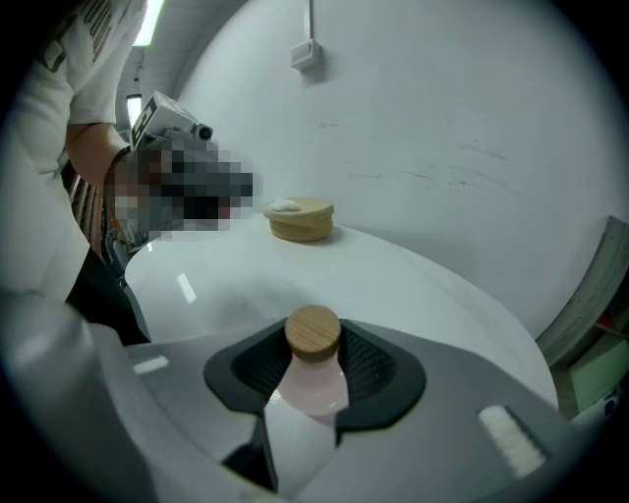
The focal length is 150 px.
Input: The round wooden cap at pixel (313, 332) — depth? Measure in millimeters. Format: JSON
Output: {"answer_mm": 83}
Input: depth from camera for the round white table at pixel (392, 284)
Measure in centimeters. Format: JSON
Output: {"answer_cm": 25.3}
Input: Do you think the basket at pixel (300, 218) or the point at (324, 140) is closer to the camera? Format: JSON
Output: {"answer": "basket at pixel (300, 218)"}
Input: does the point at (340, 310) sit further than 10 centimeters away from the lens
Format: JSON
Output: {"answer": true}
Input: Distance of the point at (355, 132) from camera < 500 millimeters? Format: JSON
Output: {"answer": true}
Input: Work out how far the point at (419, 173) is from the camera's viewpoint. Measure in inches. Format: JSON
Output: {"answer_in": 12.0}
